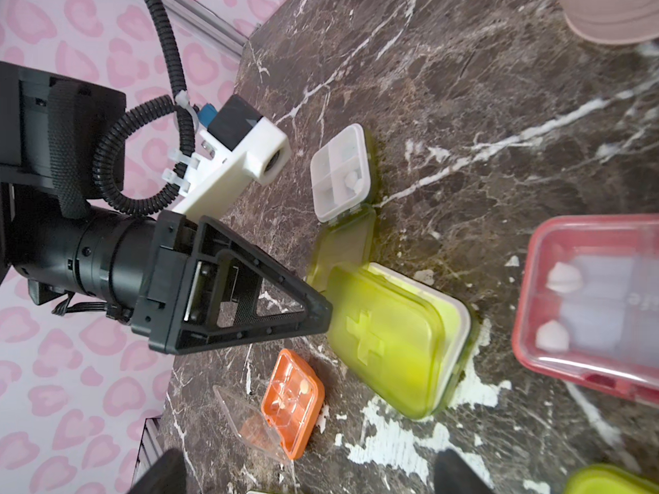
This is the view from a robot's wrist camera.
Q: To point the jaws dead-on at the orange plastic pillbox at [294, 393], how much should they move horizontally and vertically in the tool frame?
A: 1.2 centimeters to the left, then 13.4 centimeters down
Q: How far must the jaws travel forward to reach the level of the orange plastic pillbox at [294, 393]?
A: 16.2 centimeters
